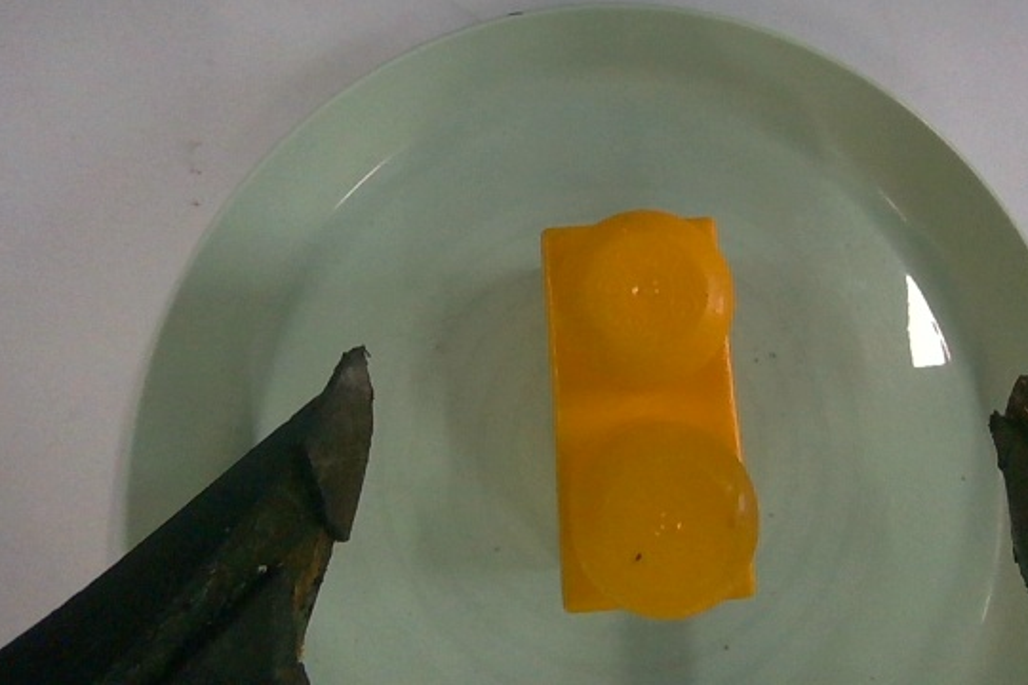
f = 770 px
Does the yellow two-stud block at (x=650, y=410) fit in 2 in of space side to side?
yes
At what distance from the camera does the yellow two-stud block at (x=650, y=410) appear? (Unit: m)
I'd estimate 0.104 m.
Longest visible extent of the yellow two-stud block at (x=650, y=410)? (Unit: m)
0.055 m end to end.
